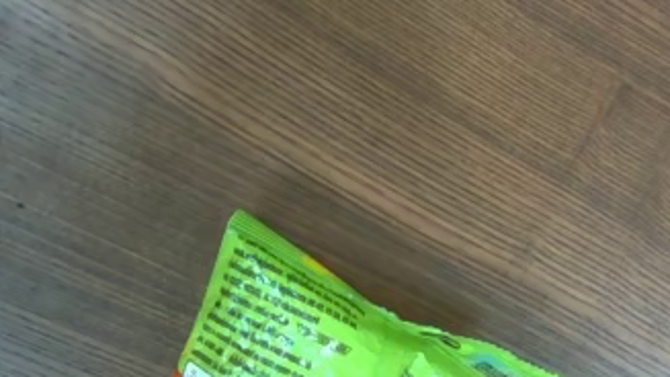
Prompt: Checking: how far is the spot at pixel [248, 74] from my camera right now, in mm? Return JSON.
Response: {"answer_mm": 253}

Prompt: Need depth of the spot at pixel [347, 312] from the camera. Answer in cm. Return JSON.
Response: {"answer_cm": 22.7}

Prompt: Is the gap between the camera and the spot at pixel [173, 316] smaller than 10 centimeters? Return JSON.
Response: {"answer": false}

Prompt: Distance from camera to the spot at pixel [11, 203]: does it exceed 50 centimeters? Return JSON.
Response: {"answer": false}

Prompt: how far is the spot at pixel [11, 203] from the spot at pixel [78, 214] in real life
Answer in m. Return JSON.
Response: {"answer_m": 0.024}

